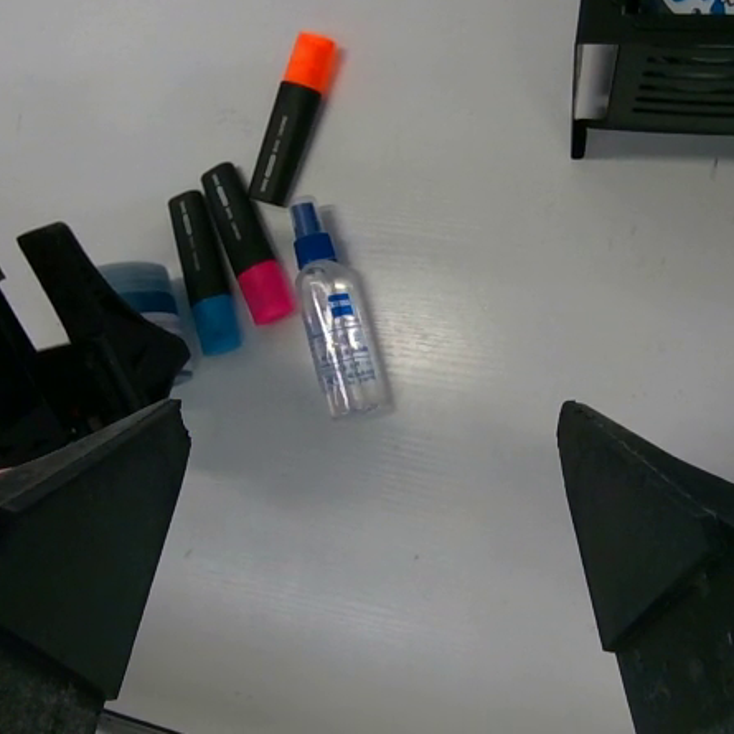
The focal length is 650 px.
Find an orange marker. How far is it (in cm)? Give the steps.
Location: (312, 61)
Edges: (264, 200), (322, 37)
Apparent size = √((322 - 264)² + (200 - 37)²) = 173 px
Real size ≈ 10.3 cm
Distance = focal length × real size / apparent size = 650 × 10.3 / 173 = 38.7 cm
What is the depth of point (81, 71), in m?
0.446
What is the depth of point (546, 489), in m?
0.349
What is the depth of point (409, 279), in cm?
37.6
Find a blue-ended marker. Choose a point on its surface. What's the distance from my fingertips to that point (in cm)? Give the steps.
Where the fingertips would meet: pixel (370, 416), depth ≈ 14.9 cm
Blue-ended marker: pixel (207, 281), depth ≈ 39.4 cm
Ahead = object depth - fingertip depth = 39.4 - 14.9 = 24.5 cm
Right of the fingertips ≈ -10.9 cm
Down from the fingertips ≈ -5.1 cm
Straight-line distance = √(ahead² + right² + down²) = √(24.5² + (-10.9)² + (-5.1)²) = 27.3 cm
